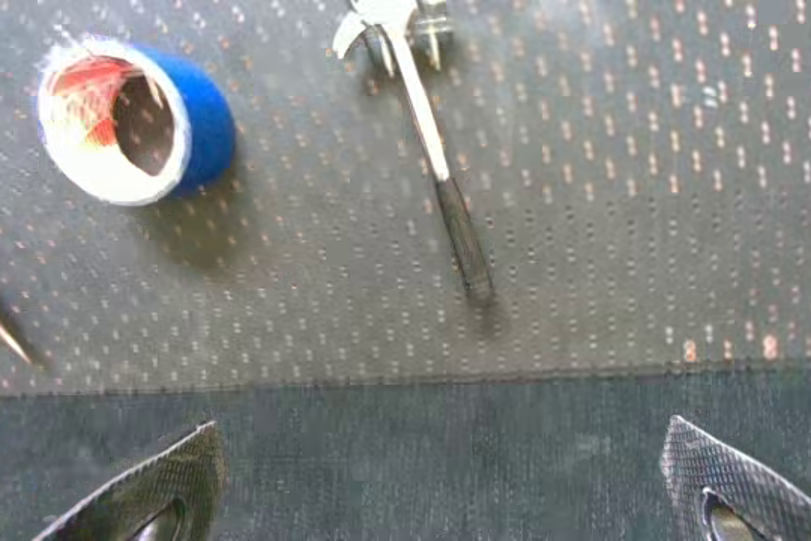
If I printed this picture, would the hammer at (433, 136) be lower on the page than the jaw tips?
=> No.
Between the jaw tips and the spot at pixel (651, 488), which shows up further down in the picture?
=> The spot at pixel (651, 488).
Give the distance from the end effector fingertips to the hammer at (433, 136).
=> ~23.2cm.
